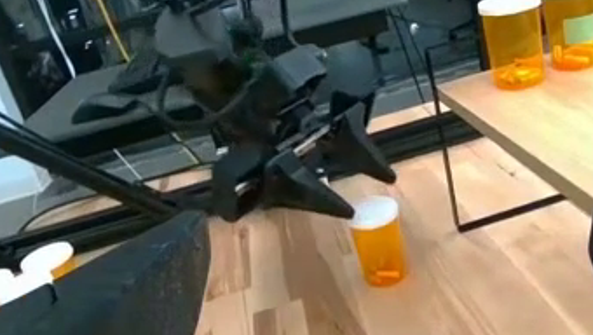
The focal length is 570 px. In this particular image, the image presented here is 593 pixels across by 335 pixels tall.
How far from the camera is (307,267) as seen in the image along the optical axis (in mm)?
543

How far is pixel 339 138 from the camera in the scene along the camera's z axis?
49.4 cm

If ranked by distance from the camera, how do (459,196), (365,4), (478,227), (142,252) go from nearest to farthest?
(142,252), (478,227), (459,196), (365,4)

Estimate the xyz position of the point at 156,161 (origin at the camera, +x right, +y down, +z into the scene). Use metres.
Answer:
(-0.250, -0.013, 1.051)

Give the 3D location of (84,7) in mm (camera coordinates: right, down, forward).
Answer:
(-1306, -997, 3592)

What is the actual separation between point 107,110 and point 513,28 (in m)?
0.825

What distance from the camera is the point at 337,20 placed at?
3.390 ft

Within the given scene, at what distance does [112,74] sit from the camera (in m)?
1.438

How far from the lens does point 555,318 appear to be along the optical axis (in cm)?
38.9

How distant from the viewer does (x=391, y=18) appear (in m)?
1.043

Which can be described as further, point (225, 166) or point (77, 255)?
point (77, 255)

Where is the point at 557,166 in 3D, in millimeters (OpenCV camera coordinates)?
(140, 0, 290)

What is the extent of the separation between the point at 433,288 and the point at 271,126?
0.620ft

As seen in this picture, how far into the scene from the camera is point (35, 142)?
2.225 feet

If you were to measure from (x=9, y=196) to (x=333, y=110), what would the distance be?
299.3 centimetres

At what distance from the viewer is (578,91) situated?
0.367 metres

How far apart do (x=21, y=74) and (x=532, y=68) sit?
12.580ft

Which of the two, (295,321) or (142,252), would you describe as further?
(295,321)

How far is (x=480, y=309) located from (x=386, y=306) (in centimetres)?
7.5

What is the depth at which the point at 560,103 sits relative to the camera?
0.359m

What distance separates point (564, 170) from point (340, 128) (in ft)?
0.777

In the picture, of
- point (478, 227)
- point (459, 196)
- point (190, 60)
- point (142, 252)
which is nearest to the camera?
point (142, 252)

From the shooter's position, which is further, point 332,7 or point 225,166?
point 332,7
